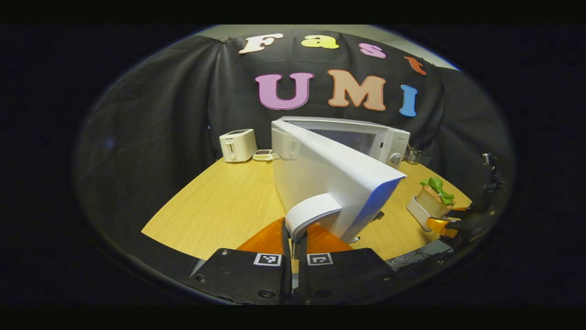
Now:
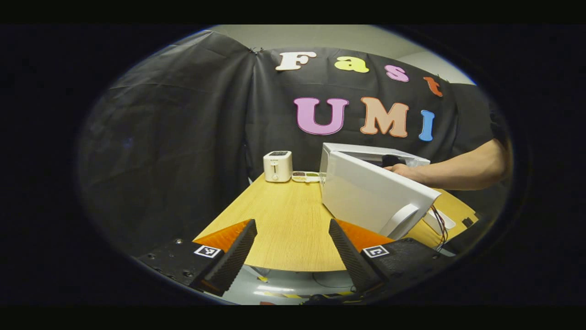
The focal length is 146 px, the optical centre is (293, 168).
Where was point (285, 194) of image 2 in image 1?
[241, 174]
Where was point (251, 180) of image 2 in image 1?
[218, 164]
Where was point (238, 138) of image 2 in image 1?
[199, 121]
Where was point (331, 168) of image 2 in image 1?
[275, 143]
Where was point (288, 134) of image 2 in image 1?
[252, 112]
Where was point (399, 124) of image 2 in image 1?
[375, 97]
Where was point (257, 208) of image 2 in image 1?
[205, 192]
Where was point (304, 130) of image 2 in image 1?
[266, 106]
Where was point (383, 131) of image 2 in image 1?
[356, 103]
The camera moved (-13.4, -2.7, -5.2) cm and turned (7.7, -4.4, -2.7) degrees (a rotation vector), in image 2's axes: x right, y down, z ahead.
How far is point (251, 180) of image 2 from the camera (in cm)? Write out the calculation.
Match in image 1: (218, 164)
Lens distortion: too large to triangulate
Estimated depth ≈ 92.2 cm
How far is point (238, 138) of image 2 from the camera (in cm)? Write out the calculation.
Match in image 1: (199, 121)
Lens distortion: too large to triangulate
Estimated depth ≈ 75.7 cm
